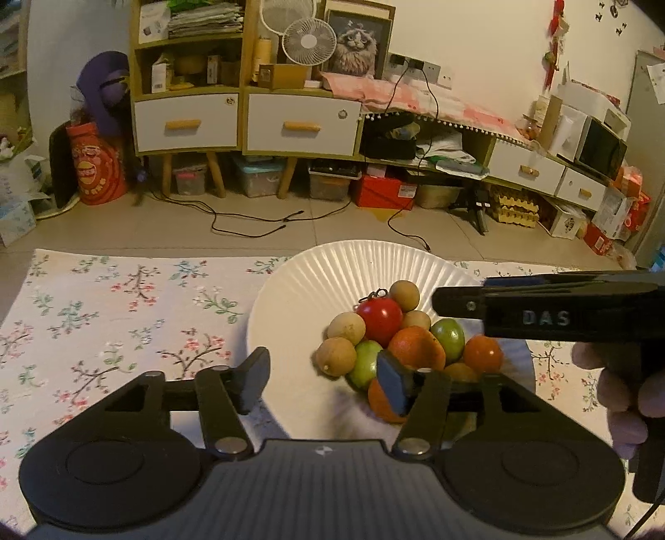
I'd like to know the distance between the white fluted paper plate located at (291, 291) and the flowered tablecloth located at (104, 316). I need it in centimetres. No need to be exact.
It comes to 17 cm.

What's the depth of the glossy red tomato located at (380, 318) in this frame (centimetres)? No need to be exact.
Close to 21 cm.

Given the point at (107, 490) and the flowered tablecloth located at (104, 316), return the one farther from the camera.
My answer is the flowered tablecloth located at (104, 316).

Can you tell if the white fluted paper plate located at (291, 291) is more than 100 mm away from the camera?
yes

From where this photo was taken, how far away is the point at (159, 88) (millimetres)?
Around 742 mm.

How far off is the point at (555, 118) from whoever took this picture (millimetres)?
That's 907 mm.

